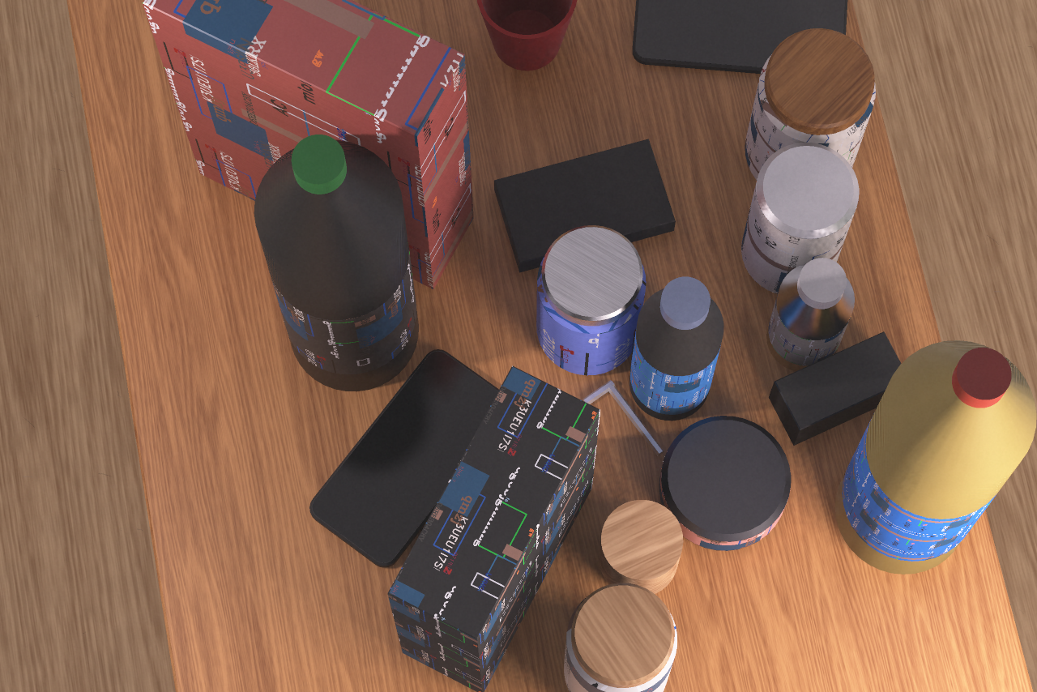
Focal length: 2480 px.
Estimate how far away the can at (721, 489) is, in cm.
161.7
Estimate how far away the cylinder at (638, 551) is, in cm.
162.4
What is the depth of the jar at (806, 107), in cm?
160.3
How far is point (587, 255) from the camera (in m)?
1.58
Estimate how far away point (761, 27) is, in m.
1.75
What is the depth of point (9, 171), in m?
2.74
